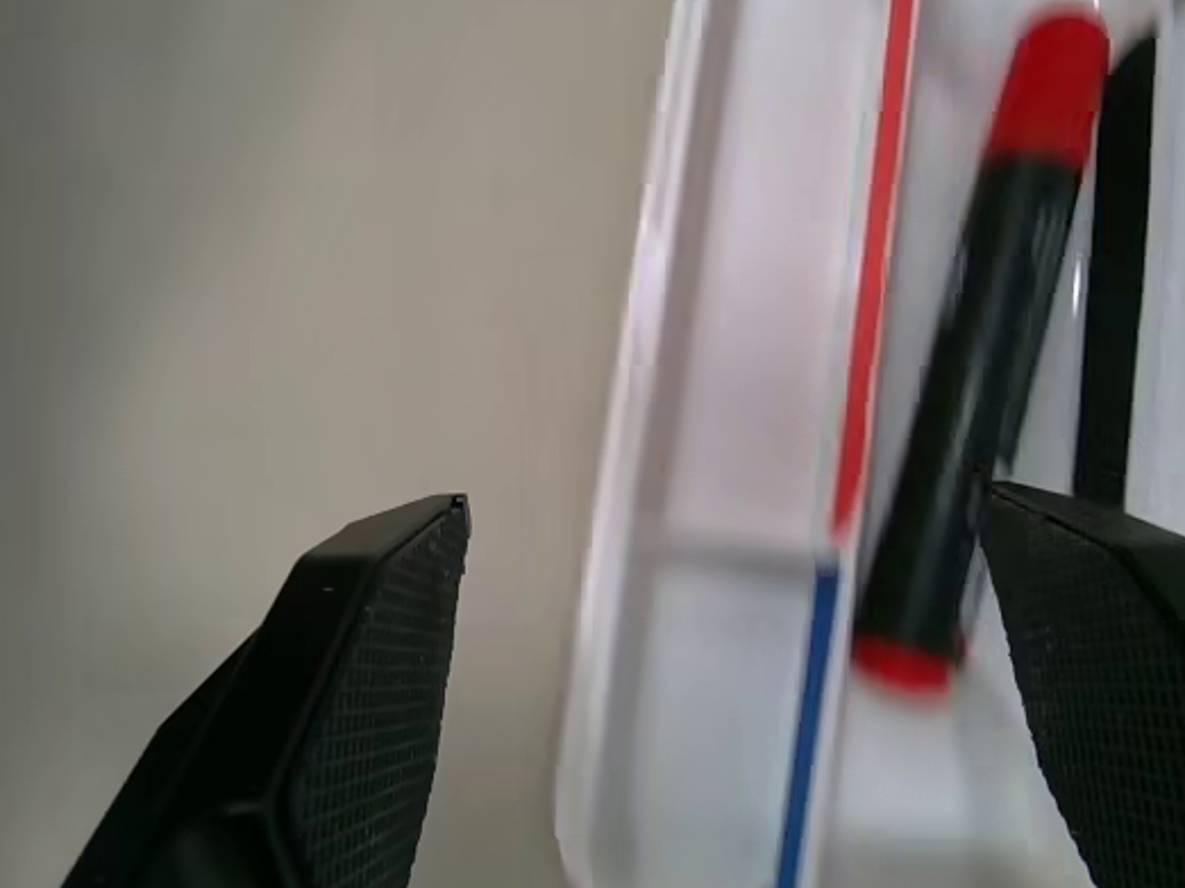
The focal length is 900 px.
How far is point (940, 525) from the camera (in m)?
0.147
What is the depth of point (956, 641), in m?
0.147
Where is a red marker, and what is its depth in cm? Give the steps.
Location: (1020, 212)
Endpoints: (893, 687), (1077, 12)
Size in the image = √((1077 - 893)² + (687 - 12)²) = 700 px
True size ≈ 12.6 cm
Depth = focal length × true size / size in the image = 900 × 12.6 / 700 = 16.2 cm
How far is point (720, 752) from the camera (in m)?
0.140
